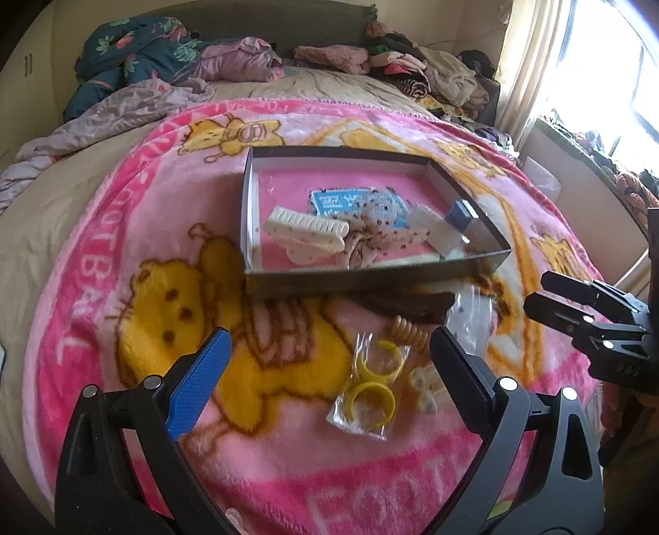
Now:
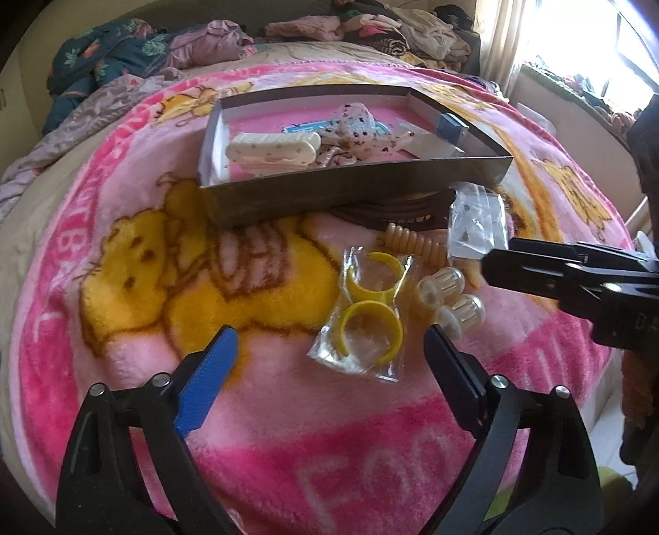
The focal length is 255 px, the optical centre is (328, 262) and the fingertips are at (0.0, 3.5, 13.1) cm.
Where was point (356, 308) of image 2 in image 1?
[364, 387]
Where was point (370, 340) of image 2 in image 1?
[371, 411]
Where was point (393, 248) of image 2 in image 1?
[397, 337]
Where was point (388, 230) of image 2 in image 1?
[395, 322]
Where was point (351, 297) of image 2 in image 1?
[360, 376]
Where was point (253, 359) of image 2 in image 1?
[282, 417]
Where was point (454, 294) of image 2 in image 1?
[437, 382]
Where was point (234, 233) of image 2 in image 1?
[266, 306]
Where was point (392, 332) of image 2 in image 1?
[388, 407]
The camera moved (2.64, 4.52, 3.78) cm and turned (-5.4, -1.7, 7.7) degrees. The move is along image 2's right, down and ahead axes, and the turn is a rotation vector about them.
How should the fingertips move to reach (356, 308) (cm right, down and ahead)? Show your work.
Match in image 1: (364, 387)
Lens distortion: too large to triangulate
Estimated depth ~ 13.6 cm
Right of the camera = (x - centre x) * depth / focal length = (356 - 328) * 13.6 / 255 = 1.5 cm
Down from the camera = (y - centre y) * depth / focal length = (308 - 262) * 13.6 / 255 = 2.5 cm
From the fingertips = (right, down, depth) - fingertips = (1.5, 2.5, 13.6) - (0.0, 3.5, 13.1) = (1.5, -1.0, 0.5) cm
Is that point where the fingertips would close? maybe
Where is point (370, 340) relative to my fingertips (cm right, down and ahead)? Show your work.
Match in image 1: (371, 411)
Lens distortion: too large to triangulate
Estimated depth ~ 13.1 cm
Right of the camera ~ 2.3 cm
Down from the camera ~ 4.2 cm
From the fingertips = (right, down, depth) - fingertips = (2.3, 4.2, 13.1) - (0.0, 3.5, 13.1) = (2.3, 0.7, 0.0) cm
Is that point where the fingertips would close? maybe
